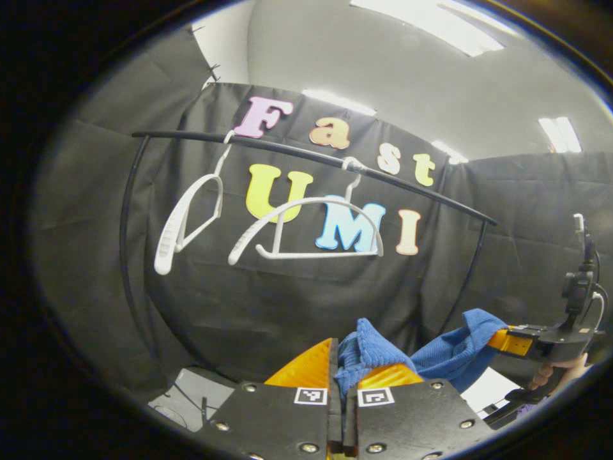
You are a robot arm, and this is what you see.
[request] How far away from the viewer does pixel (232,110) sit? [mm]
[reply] Roughly 1094 mm from the viewpoint.
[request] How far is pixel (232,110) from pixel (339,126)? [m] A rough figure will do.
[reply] 0.78 m or so.
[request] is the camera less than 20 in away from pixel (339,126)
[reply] no
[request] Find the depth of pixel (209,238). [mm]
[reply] Around 1028 mm.
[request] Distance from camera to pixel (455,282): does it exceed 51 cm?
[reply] yes
